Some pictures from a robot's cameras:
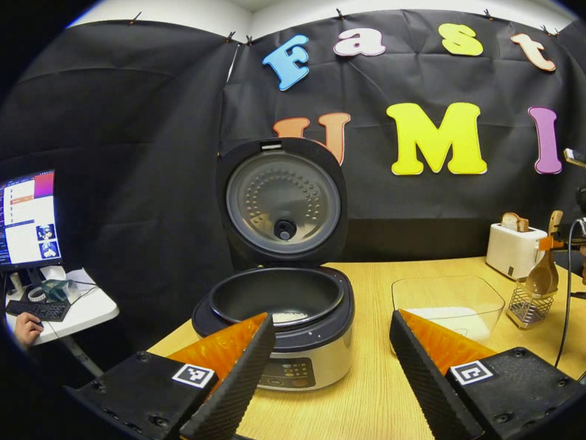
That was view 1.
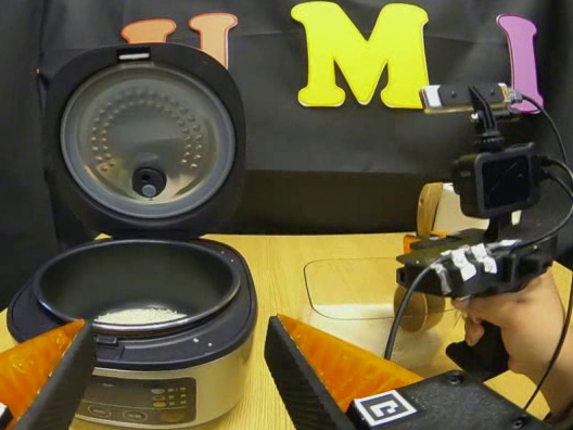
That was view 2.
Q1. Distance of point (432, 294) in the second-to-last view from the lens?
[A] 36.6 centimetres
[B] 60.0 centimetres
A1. A

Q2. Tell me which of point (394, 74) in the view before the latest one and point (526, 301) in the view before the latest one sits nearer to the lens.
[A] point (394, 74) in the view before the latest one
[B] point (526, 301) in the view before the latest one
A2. B

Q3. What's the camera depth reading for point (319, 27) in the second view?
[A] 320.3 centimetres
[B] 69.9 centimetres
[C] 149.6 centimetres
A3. B

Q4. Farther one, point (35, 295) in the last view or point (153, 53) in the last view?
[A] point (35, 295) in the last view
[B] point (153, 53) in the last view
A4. B

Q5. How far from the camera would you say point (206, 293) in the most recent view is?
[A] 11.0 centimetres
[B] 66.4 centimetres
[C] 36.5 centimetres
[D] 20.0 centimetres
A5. C

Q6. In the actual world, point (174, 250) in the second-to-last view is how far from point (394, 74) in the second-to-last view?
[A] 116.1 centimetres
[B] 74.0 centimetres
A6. A

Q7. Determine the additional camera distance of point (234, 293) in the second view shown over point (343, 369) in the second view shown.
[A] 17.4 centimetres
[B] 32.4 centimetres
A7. A

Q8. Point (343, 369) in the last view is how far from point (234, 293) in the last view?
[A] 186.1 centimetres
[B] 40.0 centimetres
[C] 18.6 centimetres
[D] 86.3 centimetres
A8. C

